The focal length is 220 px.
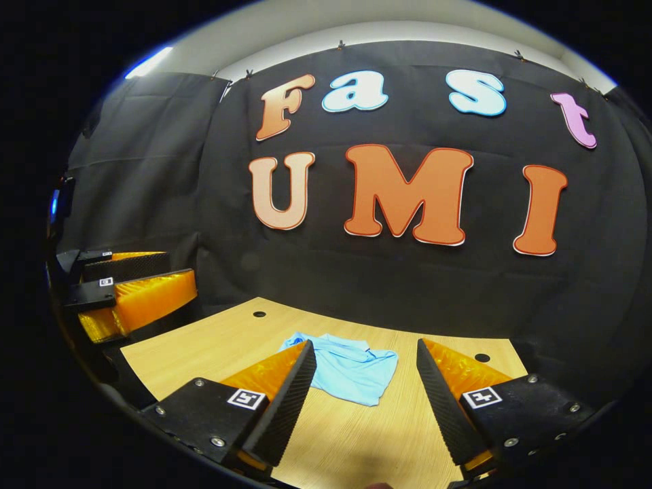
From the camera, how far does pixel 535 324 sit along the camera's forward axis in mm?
401

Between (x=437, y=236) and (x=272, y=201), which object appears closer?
(x=437, y=236)

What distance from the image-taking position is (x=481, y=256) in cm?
47.5

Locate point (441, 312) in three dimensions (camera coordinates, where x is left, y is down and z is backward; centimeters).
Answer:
(-34.5, 23.9, -56.8)

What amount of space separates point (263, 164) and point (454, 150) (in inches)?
25.22

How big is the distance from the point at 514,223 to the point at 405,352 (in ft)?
1.688

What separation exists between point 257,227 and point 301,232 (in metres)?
0.215

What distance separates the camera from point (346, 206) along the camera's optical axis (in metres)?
0.635

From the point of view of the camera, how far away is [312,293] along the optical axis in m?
0.785

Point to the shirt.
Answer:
[351,369]

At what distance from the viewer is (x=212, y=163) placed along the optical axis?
0.766 m

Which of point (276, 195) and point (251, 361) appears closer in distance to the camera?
point (251, 361)

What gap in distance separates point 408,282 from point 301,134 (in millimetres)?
656

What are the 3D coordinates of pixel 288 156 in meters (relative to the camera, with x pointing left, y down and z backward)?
(0.138, -0.340, -0.689)

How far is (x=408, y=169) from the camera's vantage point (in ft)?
1.727

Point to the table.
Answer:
(212,343)

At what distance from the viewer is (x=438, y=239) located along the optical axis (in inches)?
20.64

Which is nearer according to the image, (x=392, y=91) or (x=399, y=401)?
(x=399, y=401)

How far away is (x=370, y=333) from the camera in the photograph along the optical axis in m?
0.653
